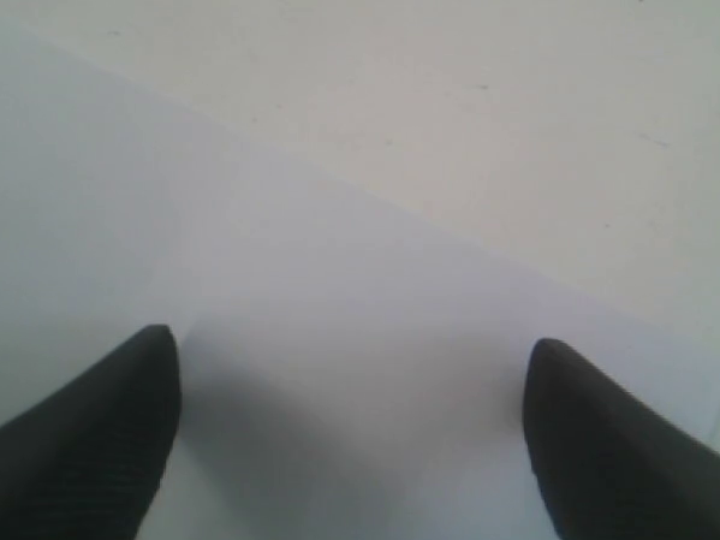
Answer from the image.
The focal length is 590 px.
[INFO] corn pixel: no corn in view
[INFO] paper pixel: (378,350)
[INFO] farthest of the spot at (619,416) and the spot at (111,137): the spot at (111,137)
[INFO] camera range to the spot at (539,165): 5.7 in
